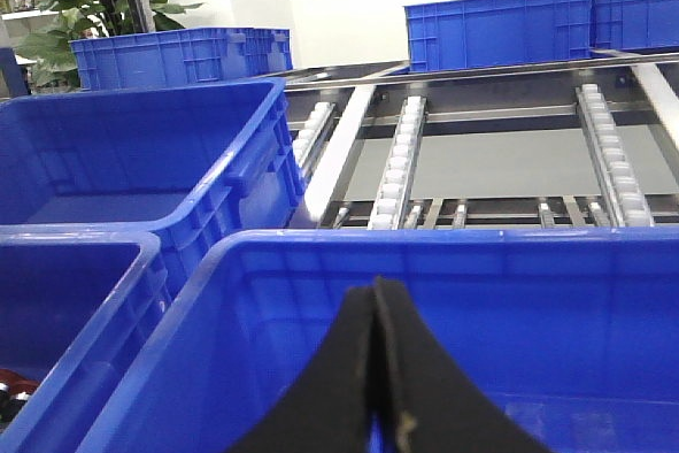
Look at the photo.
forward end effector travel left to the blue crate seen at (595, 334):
23.2 centimeters
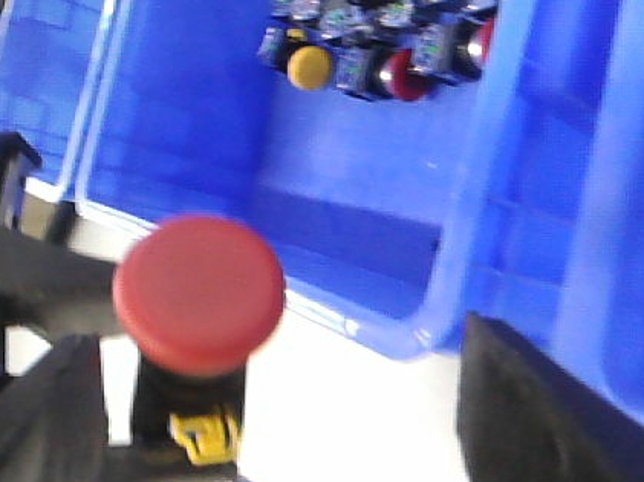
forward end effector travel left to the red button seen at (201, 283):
3.8 centimeters
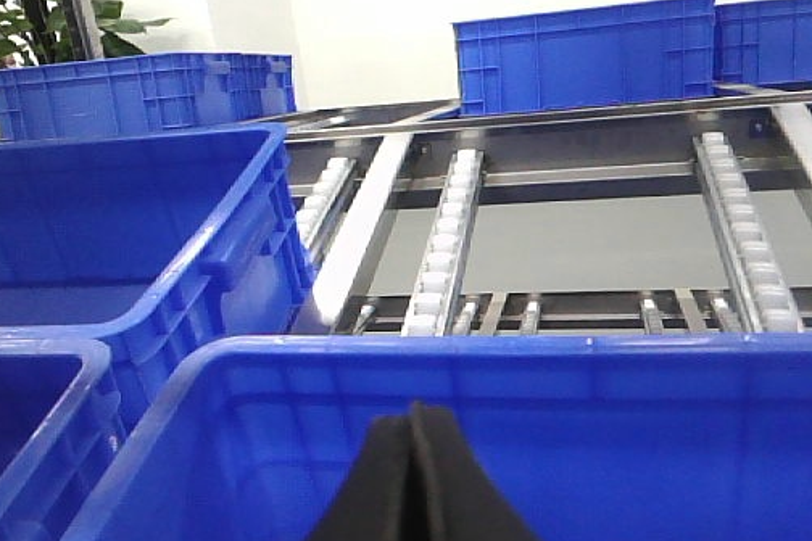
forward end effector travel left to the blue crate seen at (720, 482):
23.1 centimeters
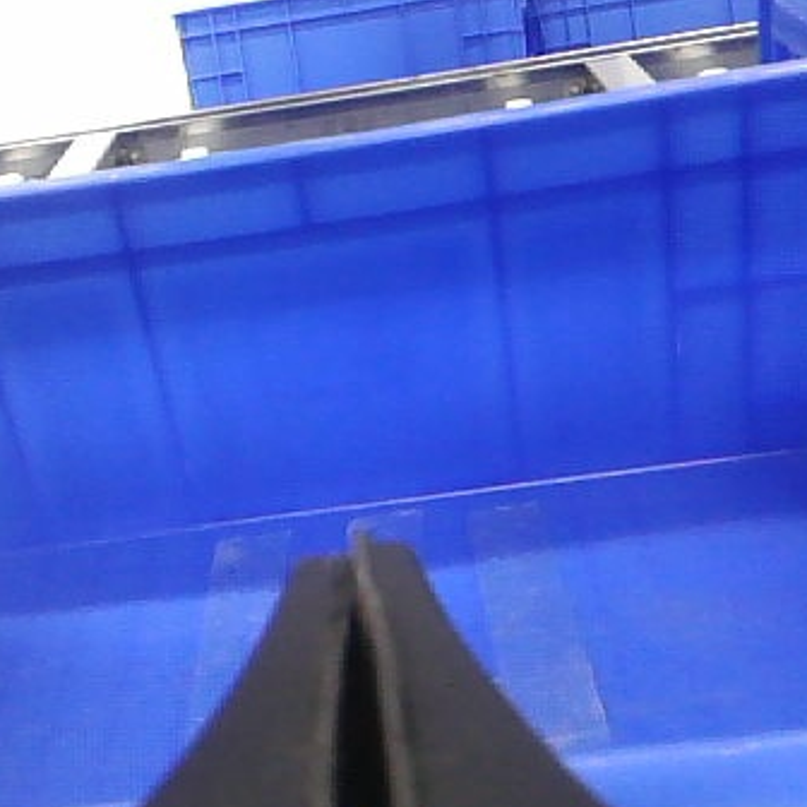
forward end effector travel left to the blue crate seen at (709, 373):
31.7 centimeters
